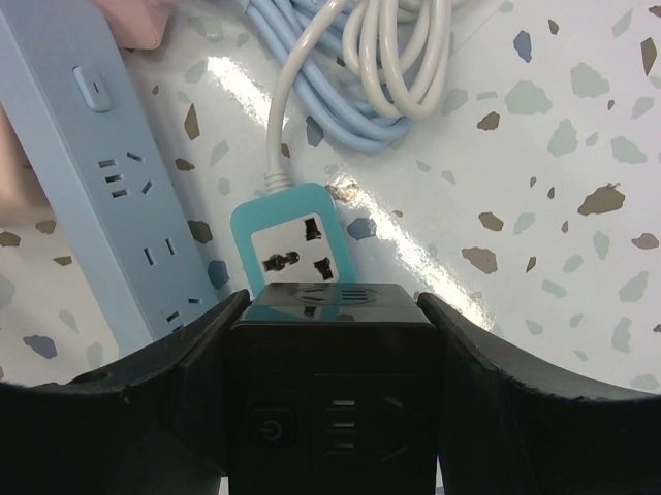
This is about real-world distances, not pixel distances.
- Next, the distance between point (11, 369) and point (159, 328).
- About 4.8 inches.
- Is the camera more than 10 inches away from point (186, 46)?
- No.
- Tell me the depth offset from point (142, 26) to point (11, 369).
- 1.6 inches more distance.
- What's the as-the-crow-flies distance from point (186, 46) to point (445, 464)?
- Roughly 8.8 inches.
- From point (452, 51), how far is point (201, 66)?
- They're about 5.2 inches apart.
- Distance from camera: which is greater, point (159, 328) or point (201, 66)?
- My answer is point (201, 66).
- Where along the depth axis is point (452, 51), counting from the camera?
- Around 8.3 inches.
- Work out how far point (445, 464) is from the camera's viewpoint.
- About 4.4 inches.
